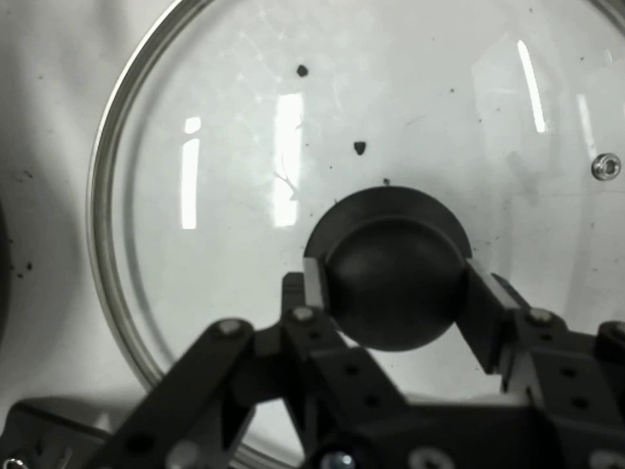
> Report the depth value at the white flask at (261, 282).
no white flask visible
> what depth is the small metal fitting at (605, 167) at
approx. 7.5 inches
